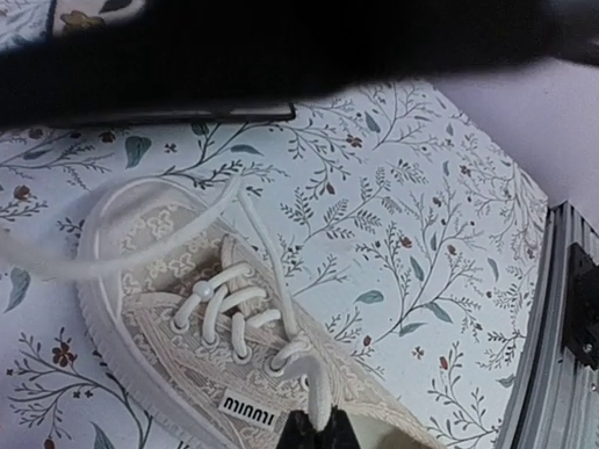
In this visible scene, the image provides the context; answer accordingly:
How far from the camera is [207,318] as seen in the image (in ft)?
0.549

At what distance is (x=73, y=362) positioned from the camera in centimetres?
17.9

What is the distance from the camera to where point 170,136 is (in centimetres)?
29.1

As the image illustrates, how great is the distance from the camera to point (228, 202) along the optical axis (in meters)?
0.279

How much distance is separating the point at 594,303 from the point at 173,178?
47.1 cm

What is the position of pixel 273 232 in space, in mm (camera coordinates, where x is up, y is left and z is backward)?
(-6, 19, -281)

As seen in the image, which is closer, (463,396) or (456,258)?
(463,396)

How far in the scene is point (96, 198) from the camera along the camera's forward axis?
0.237m

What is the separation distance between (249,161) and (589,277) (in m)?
0.421

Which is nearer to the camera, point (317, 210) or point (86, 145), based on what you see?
point (86, 145)

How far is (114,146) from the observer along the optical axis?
26.4 cm

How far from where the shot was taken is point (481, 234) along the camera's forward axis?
15.35 inches

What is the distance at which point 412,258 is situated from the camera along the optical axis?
0.325 m

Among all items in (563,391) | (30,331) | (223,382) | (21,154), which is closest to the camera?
(223,382)

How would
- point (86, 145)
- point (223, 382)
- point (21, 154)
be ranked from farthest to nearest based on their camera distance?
point (86, 145) → point (21, 154) → point (223, 382)

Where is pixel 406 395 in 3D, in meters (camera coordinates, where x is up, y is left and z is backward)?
(-0.117, -0.073, -0.248)

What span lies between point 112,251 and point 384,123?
1.111ft

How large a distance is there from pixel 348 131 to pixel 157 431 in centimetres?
31.6

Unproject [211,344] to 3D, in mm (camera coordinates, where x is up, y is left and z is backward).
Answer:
(-52, 38, -164)

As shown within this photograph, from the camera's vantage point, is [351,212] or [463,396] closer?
[463,396]

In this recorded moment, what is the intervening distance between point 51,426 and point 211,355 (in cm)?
9.9

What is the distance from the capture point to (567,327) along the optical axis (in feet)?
1.179

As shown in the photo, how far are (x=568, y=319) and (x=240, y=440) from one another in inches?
15.60
